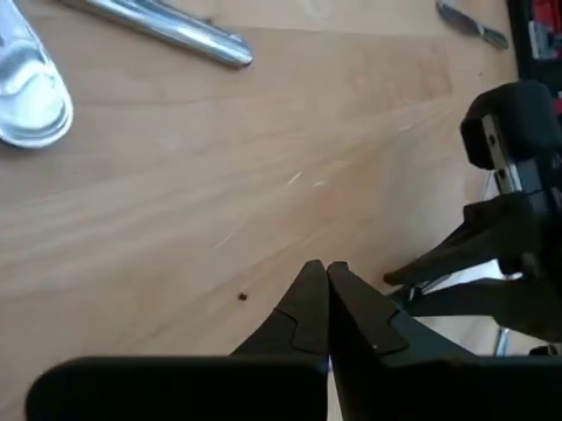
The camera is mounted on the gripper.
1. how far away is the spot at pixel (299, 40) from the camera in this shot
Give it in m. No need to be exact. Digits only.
0.19
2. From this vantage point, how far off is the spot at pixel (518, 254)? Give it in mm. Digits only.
195
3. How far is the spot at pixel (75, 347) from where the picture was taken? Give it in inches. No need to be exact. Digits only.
4
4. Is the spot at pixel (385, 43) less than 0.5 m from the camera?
yes
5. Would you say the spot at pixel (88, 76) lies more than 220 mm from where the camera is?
no
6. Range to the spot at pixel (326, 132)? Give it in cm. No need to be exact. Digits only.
20
